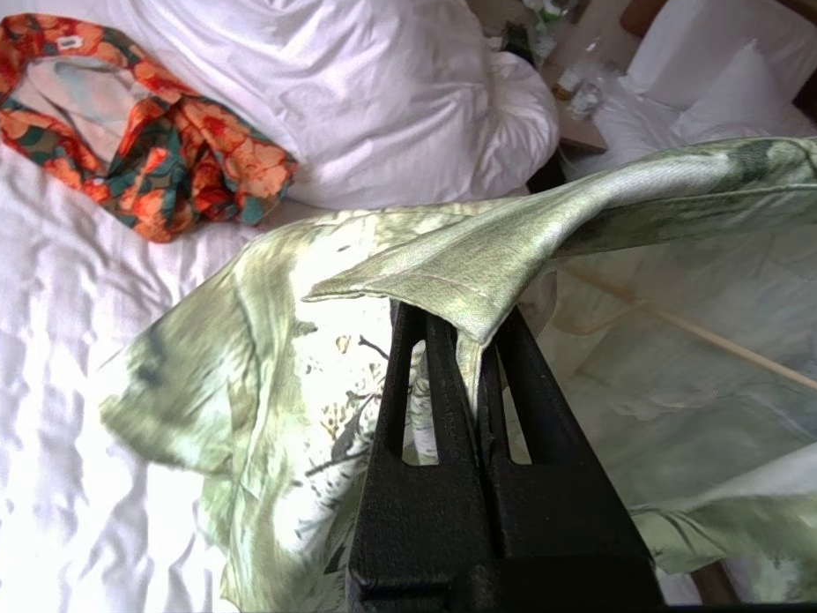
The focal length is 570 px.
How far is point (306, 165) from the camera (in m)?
0.886
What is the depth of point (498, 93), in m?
1.242
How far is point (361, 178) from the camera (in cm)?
92.8
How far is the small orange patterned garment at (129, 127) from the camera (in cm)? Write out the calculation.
True size ≈ 21.3 cm
Opposite edges: (85, 193), (167, 71)
Size in the image = √((167 - 85)² + (193 - 71)²) = 147 px
Depth = focal length × true size / size in the image = 570 × 21.3 / 147 = 82.6 cm
